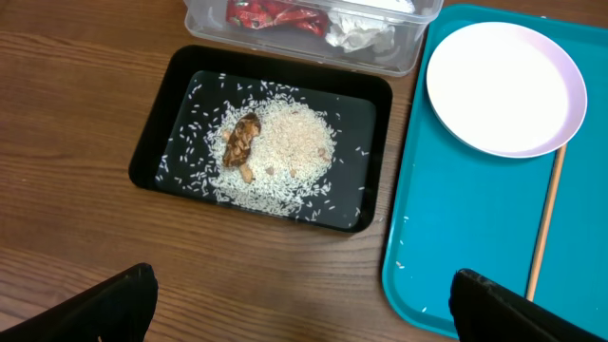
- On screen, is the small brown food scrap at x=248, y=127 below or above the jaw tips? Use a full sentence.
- In the shot, the small brown food scrap at x=248, y=127 is above the jaw tips.
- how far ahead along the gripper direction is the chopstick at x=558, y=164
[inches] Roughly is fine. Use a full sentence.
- The remaining forward travel before the fingers are even with the chopstick at x=558, y=164 is 10 inches.
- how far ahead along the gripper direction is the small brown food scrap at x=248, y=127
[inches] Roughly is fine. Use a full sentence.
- The remaining forward travel before the fingers are even with the small brown food scrap at x=248, y=127 is 11 inches.
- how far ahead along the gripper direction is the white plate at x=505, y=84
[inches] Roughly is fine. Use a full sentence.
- The remaining forward travel before the fingers are even with the white plate at x=505, y=84 is 13 inches.
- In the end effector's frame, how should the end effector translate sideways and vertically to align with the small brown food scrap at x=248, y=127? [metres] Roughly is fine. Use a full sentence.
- In gripper coordinates, pointing the fingers straight at the small brown food scrap at x=248, y=127 calls for a shift of 0.07 metres left and 0.04 metres down.
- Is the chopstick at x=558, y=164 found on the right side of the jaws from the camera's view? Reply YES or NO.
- YES
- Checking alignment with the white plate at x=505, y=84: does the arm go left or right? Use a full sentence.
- Horizontally, the white plate at x=505, y=84 is offset from the gripper to the right.
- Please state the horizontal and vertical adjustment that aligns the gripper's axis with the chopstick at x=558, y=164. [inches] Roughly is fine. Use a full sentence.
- To center the chopstick at x=558, y=164 on the tool axis, the gripper moves 12 inches right and 3 inches down.
